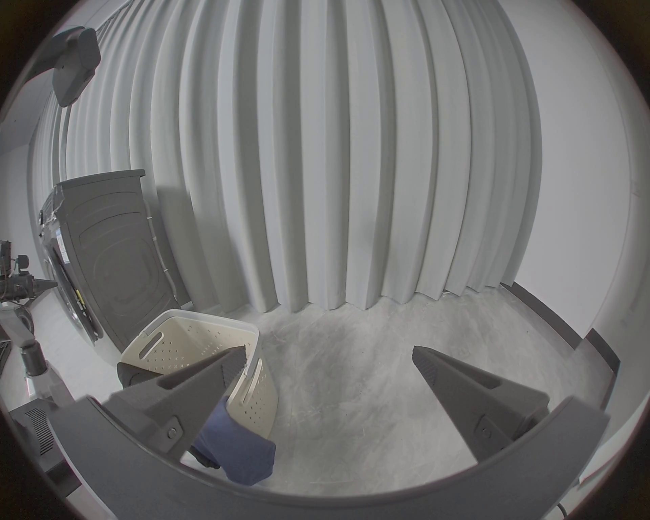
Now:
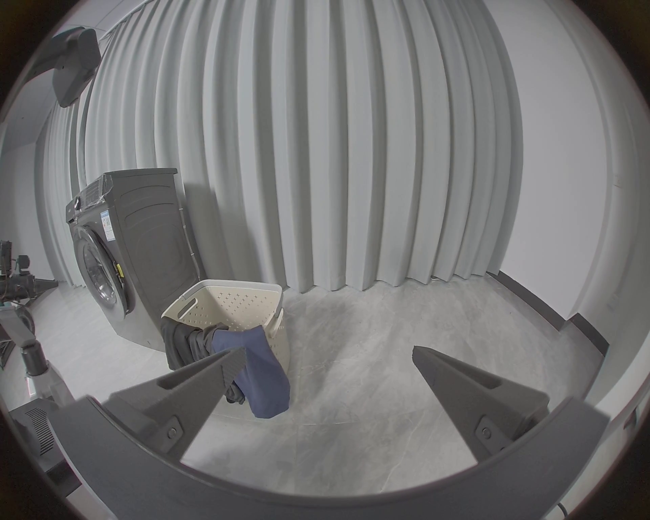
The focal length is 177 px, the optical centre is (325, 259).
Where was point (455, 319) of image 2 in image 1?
[471, 344]
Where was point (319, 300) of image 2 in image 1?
[314, 322]
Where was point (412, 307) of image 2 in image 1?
[423, 331]
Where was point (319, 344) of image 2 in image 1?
[313, 382]
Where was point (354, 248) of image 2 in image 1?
[356, 262]
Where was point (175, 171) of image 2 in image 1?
[142, 173]
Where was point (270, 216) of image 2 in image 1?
[254, 224]
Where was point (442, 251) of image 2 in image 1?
[456, 262]
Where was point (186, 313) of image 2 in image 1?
[150, 351]
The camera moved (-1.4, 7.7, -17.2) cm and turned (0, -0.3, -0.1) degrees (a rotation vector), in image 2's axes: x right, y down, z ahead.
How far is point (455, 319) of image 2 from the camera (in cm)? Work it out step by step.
In image 1: (471, 344)
Lens distortion: too large to triangulate
Depth by eye ≈ 82.4 cm
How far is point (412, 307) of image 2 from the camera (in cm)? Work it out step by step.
In image 1: (423, 331)
Lens distortion: too large to triangulate
Depth by eye ≈ 95.4 cm
